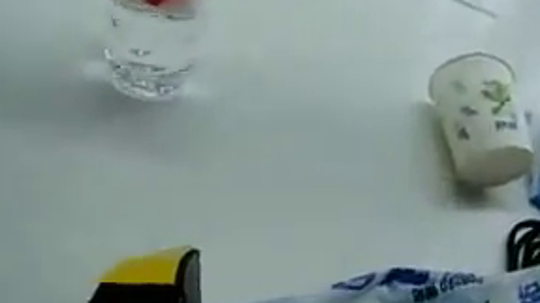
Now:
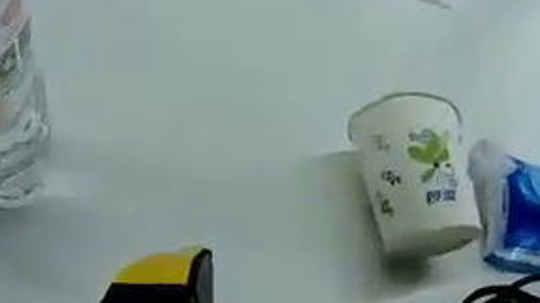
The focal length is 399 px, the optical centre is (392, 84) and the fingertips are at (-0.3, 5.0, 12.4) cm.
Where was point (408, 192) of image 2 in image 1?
[481, 121]
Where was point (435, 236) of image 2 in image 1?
[500, 159]
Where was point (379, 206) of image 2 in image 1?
[455, 134]
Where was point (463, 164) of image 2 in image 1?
[521, 111]
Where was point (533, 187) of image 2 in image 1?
out of view
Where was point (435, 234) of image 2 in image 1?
[501, 155]
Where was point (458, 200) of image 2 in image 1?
[519, 130]
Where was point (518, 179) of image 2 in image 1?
out of view
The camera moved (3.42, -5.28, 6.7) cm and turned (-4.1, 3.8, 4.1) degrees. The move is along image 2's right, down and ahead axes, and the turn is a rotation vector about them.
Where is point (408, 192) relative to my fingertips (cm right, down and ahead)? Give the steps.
Match in image 1: (481, 121)
Lens distortion: small
Corrected for the turn = (481, 121) rotated by (4.1, -3.8, -4.1) degrees = (455, 87)
Parallax in y = 87 − 192 = -105 px
Pixels from centre = 87 − 84 = 3 px
Depth = (focal length × move down − pixels from centre × move ahead) ÷ parallax = (399 × (-5.28) − 3 × 6.7) ÷ (-105) = (-2106.72 − 20.1) ÷ (-105) = -2126.82 ÷ (-105) = 20.3 cm
Right of the camera = (x − centre x) × depth ÷ focal length = (408 − 392) × 20.3 ÷ 399 = 0.8 cm
Down from the camera = (y − centre y) × depth ÷ focal length = (192 − 84) × 20.3 ÷ 399 = 5.5 cm
Offset = (right, down, depth) − fingertips = (0.8, 5.5, 20.3) − (-0.3, 5.0, 12.4) = (1.1, 0.5, 7.9) cm
Would closing now pinch that exact spot? no
